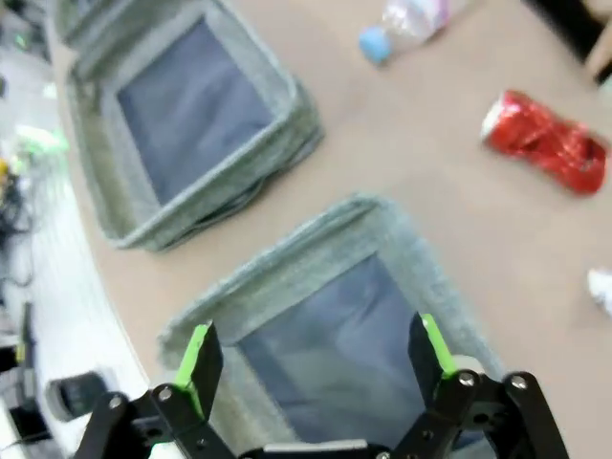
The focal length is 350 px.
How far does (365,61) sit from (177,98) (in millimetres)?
219

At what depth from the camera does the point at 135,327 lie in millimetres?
362

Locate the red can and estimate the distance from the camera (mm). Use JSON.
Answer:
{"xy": [545, 143], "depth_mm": 238}

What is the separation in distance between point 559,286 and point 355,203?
0.696 ft

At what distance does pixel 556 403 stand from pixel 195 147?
458mm

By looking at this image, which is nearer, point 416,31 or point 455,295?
point 455,295

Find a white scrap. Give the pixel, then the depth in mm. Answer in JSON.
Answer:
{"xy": [602, 288], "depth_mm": 238}

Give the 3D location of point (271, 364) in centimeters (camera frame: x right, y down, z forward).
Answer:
(-2.9, 11.8, 31.3)

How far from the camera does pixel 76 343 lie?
0.563 m

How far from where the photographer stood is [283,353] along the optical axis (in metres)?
0.311

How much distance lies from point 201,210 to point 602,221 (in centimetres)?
39.4

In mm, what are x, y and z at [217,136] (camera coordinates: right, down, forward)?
(-90, -108, 354)

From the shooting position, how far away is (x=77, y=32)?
1.186 ft

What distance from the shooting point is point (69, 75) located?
0.346m

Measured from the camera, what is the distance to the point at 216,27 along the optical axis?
0.366 m

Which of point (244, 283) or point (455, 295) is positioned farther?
point (244, 283)

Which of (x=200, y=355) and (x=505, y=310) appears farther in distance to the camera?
(x=505, y=310)

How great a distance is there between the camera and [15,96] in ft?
1.672

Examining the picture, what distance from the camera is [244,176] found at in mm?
305
